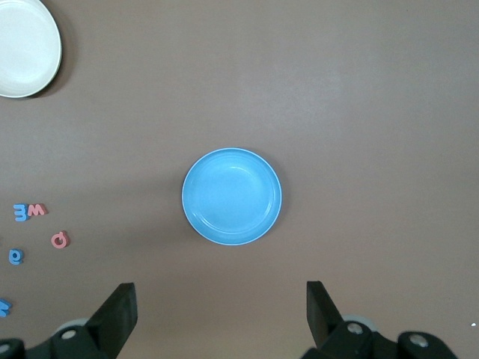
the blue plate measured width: 0.199 m
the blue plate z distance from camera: 0.594 m
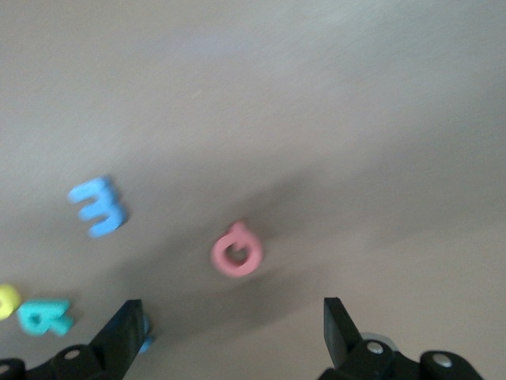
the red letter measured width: 0.033 m
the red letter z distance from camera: 0.216 m
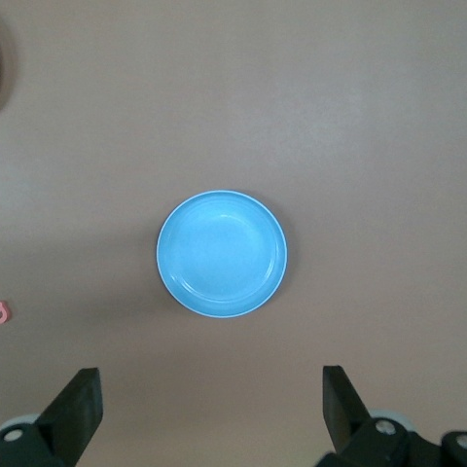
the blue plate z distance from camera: 0.591 m
